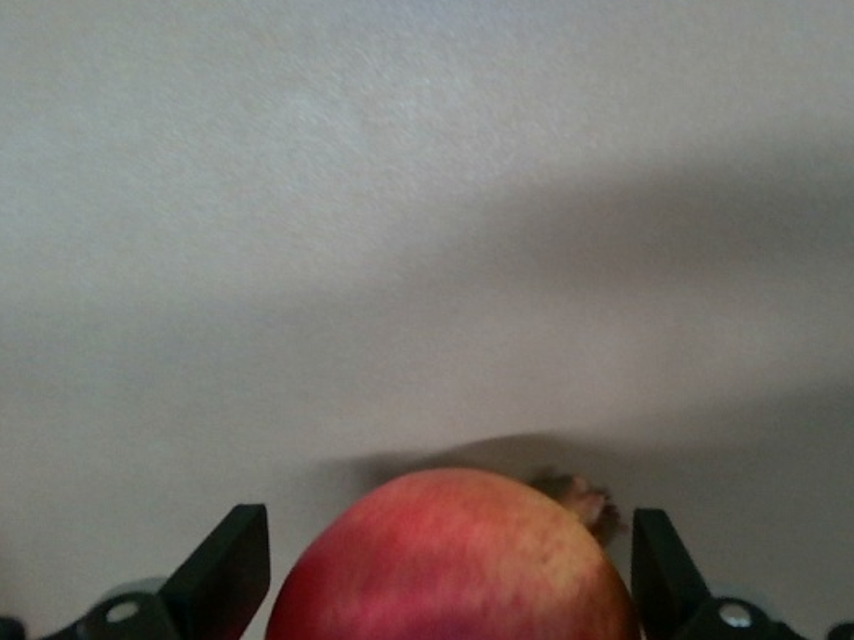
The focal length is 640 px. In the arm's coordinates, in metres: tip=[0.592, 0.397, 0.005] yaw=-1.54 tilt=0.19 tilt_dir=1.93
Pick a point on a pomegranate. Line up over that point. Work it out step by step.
Pomegranate: pixel (453, 585)
Spot straight below the gripper: (456, 522)
Gap right in the picture ≈ 0.009 m
Gap up in the picture ≈ 0.010 m, after correcting for the viewing angle (in raw pixels, the point is below the landing spot)
Picture right, in the arm's axes = (cos(yaw), sin(yaw)) = (cos(-1.54), sin(-1.54)) = (0.031, -1.000)
Picture up, in the arm's axes = (-sin(yaw), cos(yaw)) = (1.000, 0.031)
Move = gap right × picture right + gap up × picture up = 0.009 × (0.031, -1.000) + 0.010 × (1.000, 0.031) = (0.010, -0.009) m
New position = tip + move = (0.592, 0.397) + (0.010, -0.009) = (0.602, 0.388) m
Length of the move = √(0.010² + (-0.009)²) = 0.013 m
Already lined up (within 0.02 m)? 0.013 < 0.02, so yes
